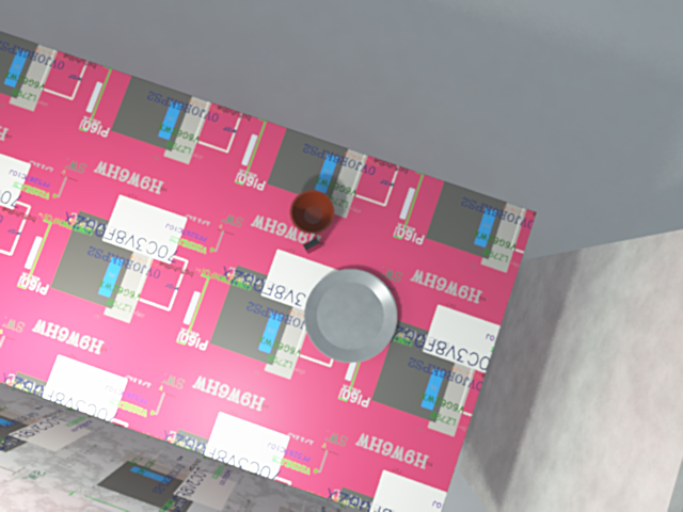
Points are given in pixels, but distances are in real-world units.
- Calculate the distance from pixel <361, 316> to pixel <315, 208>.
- 246 mm
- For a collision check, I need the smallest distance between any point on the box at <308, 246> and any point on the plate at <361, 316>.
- 58 mm
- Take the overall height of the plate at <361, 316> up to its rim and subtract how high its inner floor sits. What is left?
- 12 mm
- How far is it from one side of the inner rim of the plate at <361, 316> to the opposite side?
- 188 mm
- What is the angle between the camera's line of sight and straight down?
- 4°
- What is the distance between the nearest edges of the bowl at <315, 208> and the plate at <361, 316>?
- 87 mm
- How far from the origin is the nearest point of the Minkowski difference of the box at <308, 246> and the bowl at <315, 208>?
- 12 mm
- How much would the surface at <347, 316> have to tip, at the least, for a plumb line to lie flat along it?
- 90°
